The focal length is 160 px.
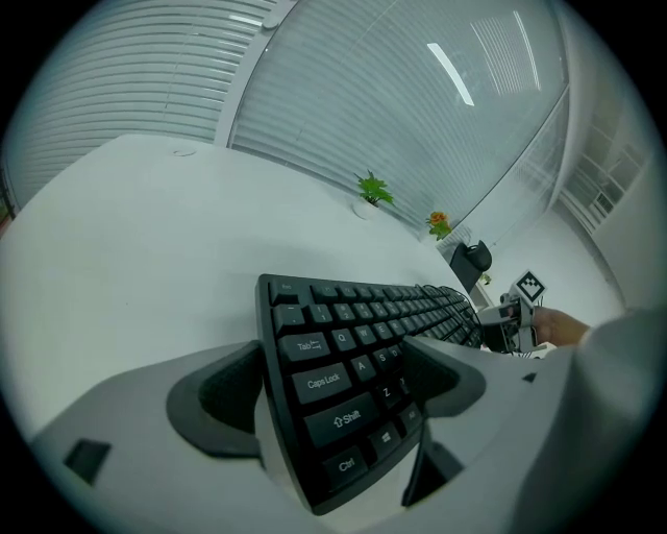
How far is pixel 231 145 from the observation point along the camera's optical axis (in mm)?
271

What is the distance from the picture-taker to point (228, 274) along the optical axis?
0.127m

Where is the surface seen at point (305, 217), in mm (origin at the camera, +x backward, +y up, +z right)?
(-260, 80, -47)

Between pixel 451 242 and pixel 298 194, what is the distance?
120.4 centimetres

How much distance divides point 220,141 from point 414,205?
694mm

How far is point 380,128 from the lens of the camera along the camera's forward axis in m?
0.332

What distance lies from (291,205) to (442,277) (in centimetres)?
55.7

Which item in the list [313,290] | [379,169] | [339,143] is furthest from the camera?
[379,169]

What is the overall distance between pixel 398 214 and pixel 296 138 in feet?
1.625

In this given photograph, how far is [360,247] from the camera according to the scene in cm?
29.9

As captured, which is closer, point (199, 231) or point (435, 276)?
point (199, 231)

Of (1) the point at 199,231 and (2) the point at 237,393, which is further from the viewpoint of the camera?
(1) the point at 199,231

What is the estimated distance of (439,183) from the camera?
537 millimetres

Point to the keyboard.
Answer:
[343, 355]

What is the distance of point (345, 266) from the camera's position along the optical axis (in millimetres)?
235

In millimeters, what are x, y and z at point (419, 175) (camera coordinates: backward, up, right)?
(-486, 321, 311)

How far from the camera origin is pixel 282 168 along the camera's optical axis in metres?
0.343

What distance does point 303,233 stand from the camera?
0.750ft
